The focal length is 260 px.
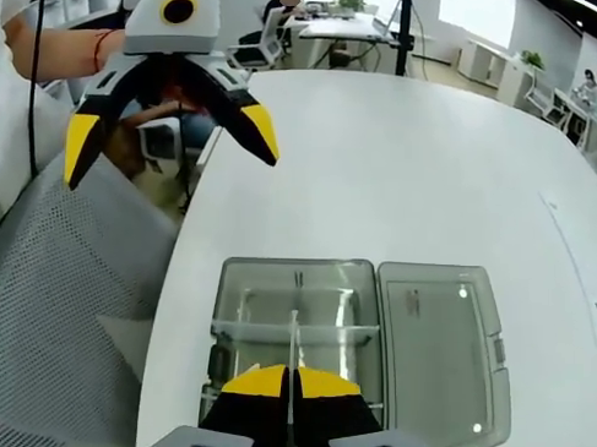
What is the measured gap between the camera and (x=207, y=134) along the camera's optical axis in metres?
0.950

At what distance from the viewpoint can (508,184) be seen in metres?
0.322

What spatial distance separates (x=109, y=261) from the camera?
0.200 metres

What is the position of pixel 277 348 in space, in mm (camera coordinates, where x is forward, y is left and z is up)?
(190, 16, -100)

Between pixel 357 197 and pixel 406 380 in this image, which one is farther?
pixel 357 197

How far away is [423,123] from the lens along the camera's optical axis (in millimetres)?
426

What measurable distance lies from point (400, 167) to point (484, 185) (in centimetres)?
14.2

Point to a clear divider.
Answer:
(293,344)

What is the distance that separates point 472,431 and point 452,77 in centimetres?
447.4

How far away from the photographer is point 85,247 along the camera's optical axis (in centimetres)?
17.8

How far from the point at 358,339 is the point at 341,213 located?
0.140 meters

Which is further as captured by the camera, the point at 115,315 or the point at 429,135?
the point at 429,135

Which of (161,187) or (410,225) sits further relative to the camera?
(161,187)

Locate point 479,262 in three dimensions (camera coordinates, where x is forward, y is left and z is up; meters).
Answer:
(0.234, -0.201, -0.037)

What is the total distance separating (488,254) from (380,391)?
21.2 cm

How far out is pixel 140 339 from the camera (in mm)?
203

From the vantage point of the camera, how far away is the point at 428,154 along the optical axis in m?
0.358

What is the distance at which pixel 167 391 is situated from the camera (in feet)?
0.535
